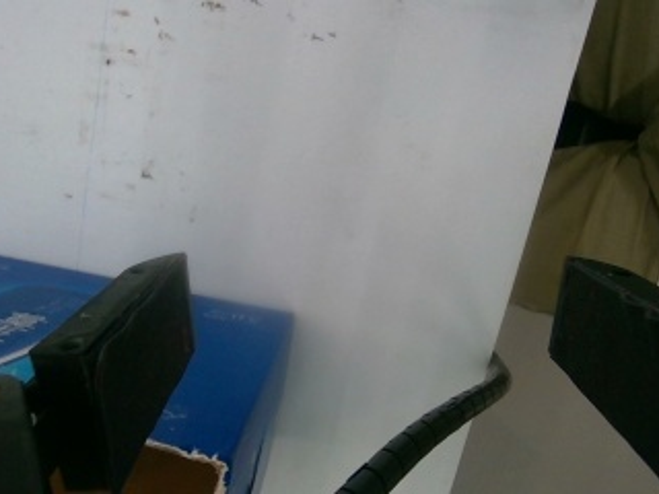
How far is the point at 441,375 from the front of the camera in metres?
0.313

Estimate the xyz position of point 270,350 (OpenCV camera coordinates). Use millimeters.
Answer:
(-33, 58, 250)

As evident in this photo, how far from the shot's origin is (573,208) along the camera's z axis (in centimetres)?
39.1

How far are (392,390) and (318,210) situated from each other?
13.7 centimetres

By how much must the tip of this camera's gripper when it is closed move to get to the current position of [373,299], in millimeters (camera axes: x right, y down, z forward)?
(21, 28, 193)

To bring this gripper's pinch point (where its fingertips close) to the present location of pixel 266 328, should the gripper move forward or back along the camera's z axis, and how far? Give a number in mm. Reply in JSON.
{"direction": "forward", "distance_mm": 164}

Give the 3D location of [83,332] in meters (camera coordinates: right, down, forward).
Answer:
(-0.037, 0.013, 0.066)

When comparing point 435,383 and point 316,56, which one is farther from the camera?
point 435,383

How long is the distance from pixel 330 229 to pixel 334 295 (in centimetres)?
4.6

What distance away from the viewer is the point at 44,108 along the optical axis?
0.972 feet

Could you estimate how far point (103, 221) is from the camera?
1.007 ft

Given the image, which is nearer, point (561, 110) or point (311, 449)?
point (561, 110)

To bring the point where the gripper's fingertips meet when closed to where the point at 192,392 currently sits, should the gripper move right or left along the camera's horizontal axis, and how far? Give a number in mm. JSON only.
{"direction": "left", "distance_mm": 70}

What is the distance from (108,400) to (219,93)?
0.258m

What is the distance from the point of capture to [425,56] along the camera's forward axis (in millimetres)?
280

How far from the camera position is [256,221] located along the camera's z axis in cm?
30.1

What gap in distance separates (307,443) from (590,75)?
1.309 feet

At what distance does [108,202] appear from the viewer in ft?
0.999

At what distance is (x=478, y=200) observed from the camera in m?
0.293

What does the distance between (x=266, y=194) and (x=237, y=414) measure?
0.154 m

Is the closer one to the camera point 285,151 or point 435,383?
point 285,151

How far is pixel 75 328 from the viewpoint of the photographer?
68mm

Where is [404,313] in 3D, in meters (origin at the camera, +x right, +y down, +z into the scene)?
(0.051, 0.046, 0.307)

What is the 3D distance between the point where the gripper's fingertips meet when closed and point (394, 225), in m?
0.188

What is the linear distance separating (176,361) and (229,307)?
21.2cm

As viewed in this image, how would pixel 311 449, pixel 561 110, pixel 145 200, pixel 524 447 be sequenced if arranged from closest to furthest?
pixel 561 110 → pixel 145 200 → pixel 311 449 → pixel 524 447

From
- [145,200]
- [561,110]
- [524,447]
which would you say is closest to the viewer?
[561,110]
